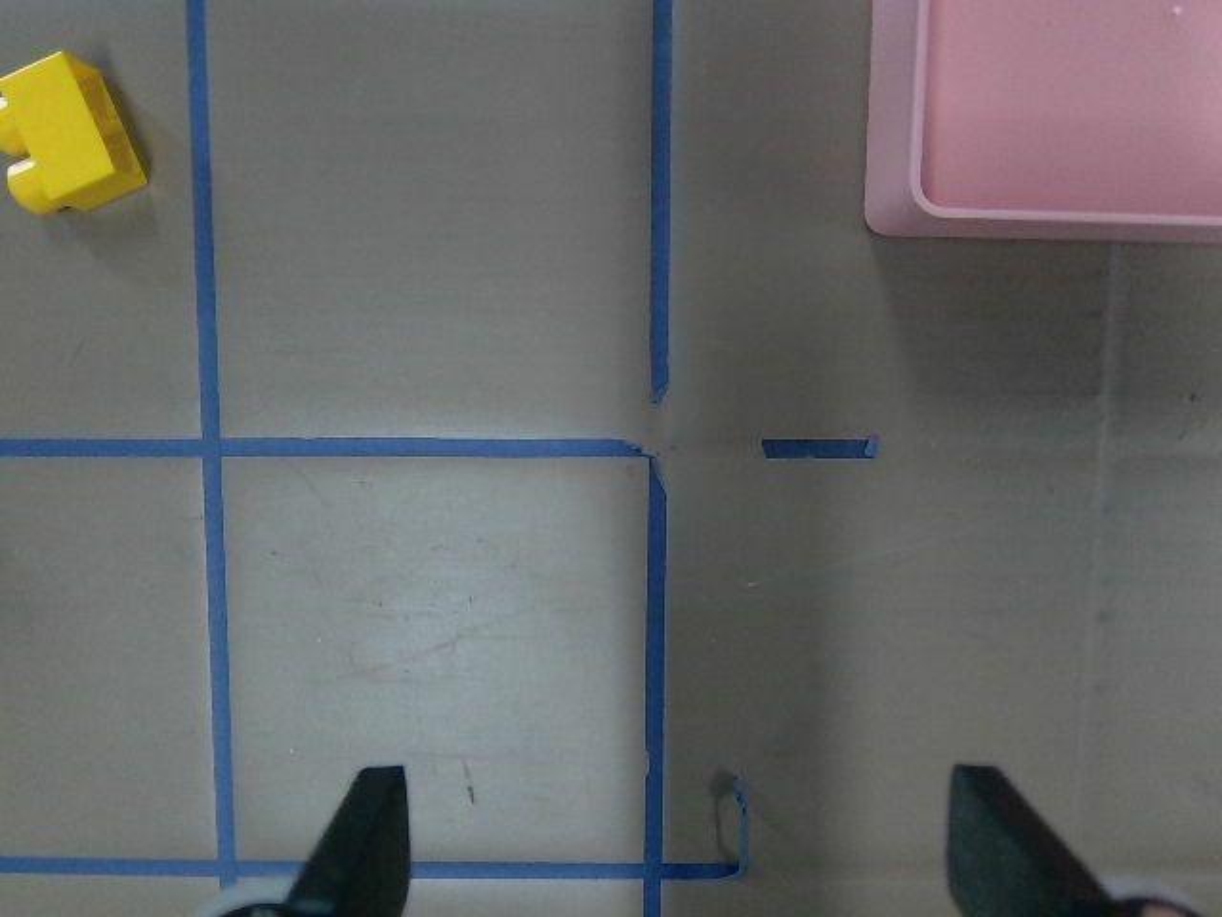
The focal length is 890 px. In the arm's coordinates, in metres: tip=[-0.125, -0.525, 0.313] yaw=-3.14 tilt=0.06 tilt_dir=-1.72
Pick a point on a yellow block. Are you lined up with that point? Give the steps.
Yellow block: pixel (67, 128)
Where the gripper would land: (638, 537)
Offset right in the picture ≈ -0.276 m
Offset up in the picture ≈ 0.211 m
Picture right, in the arm's axes = (cos(yaw), sin(yaw)) = (cos(-3.14), sin(-3.14)) = (-1.000, -0.002)
Picture up, in the arm's axes = (-sin(yaw), cos(yaw)) = (0.002, -1.000)
Move = offset right · picture right + offset up · picture up = -0.276 · (-1.000, -0.002) + 0.211 · (0.002, -1.000) = (0.276, -0.210) m
Goal = tip + move = (-0.125, -0.525) + (0.276, -0.210) = (0.151, -0.735) m
Length of the move = √(0.276² + (-0.210)²) = 0.347 m
Lined up (within 0.02 m)? 0.347 ≥ 0.02, so no
